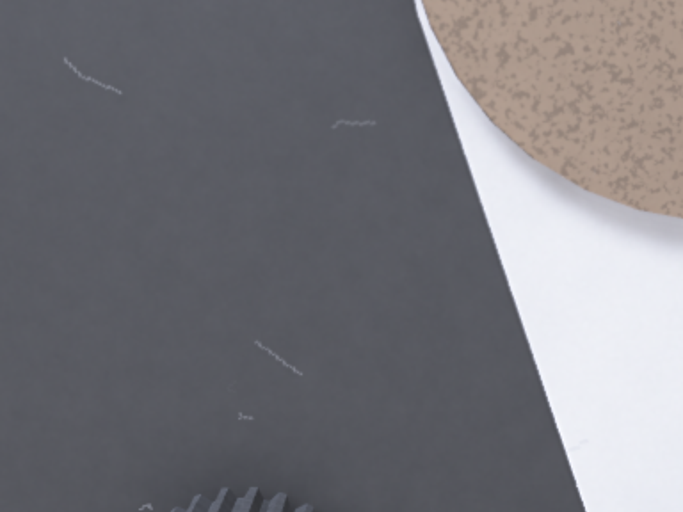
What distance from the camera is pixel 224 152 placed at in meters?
0.096

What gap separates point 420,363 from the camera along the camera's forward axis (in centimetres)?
10.1

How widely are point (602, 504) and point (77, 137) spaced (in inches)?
3.81

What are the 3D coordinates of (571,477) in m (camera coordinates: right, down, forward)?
(0.036, 0.035, 0.103)

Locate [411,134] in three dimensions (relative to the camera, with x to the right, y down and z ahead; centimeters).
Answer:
(1.0, -1.7, 9.3)

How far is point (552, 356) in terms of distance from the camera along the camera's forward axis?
98 mm

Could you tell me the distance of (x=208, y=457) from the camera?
109 mm

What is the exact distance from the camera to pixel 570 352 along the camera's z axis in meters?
0.098

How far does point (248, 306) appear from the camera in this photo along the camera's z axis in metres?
0.102

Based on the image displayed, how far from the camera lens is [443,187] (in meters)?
0.094

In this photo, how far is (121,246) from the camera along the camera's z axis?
0.333ft

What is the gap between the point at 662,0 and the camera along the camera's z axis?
81 millimetres

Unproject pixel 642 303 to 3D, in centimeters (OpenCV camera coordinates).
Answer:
(4.4, 0.7, 9.5)
